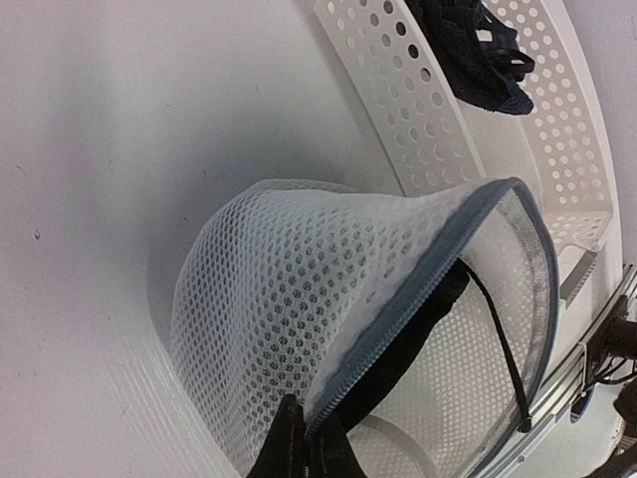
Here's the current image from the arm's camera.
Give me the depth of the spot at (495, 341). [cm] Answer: 16.3 centimetres
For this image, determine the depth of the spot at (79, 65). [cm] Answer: 15.9 centimetres
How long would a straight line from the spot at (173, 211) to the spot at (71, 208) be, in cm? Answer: 6.3 centimetres
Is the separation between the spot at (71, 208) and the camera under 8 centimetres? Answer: No
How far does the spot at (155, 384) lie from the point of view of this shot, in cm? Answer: 17.9 centimetres
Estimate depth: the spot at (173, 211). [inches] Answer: 7.3 inches
